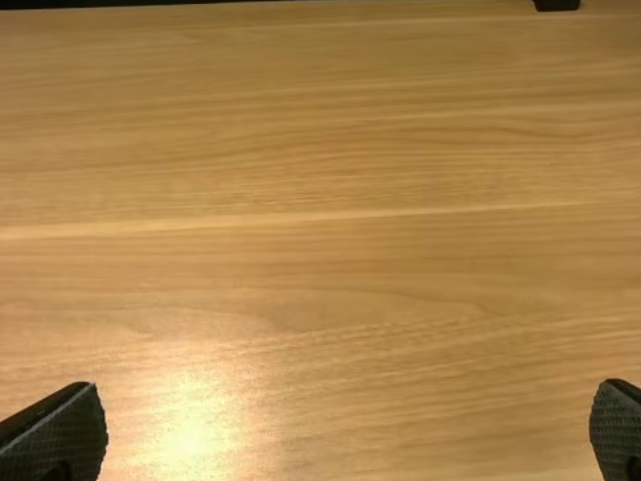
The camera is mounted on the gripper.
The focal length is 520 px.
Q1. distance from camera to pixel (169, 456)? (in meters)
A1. Approximately 0.210 meters.

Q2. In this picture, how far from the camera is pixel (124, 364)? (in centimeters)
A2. It's 24.2 centimeters away.

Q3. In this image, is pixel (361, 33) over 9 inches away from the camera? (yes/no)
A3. yes

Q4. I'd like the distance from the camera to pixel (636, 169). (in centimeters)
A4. I'd estimate 33.6 centimeters.

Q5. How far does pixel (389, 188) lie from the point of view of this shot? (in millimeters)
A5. The depth is 328 millimeters.

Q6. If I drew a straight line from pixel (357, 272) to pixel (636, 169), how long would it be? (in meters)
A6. I'd say 0.212 meters.

